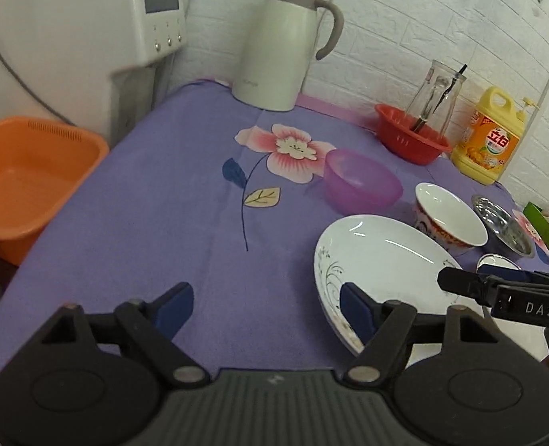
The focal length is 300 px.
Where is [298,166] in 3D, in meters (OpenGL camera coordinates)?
(0.032, 0.075, -0.392)

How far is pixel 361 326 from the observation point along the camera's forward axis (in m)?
0.115

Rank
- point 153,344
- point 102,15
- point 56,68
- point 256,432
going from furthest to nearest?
point 56,68 → point 102,15 → point 153,344 → point 256,432

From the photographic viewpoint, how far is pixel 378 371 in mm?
62

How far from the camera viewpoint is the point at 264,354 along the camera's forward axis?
188 mm

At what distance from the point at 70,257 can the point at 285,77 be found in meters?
0.456

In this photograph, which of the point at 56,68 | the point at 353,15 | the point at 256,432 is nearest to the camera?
the point at 256,432

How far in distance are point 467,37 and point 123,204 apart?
77.5 centimetres

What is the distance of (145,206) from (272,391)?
0.786ft

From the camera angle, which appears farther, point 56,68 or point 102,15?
point 56,68

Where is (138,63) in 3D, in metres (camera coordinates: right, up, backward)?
(-0.216, 0.249, -0.387)

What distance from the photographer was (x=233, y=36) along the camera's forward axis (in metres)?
0.555

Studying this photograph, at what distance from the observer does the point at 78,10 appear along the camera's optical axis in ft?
1.005

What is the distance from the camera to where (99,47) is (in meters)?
0.357

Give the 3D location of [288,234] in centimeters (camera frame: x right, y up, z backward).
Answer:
(1.3, -1.0, -28.5)

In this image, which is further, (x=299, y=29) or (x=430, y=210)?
(x=299, y=29)

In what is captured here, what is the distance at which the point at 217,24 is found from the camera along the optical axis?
0.538m

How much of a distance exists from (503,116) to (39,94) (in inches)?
39.25

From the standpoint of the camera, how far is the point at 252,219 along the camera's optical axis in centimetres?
28.6

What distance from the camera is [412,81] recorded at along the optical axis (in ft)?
1.956

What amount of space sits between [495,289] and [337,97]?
0.592 m

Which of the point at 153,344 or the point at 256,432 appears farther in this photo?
the point at 153,344

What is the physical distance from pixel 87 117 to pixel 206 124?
24.9 cm
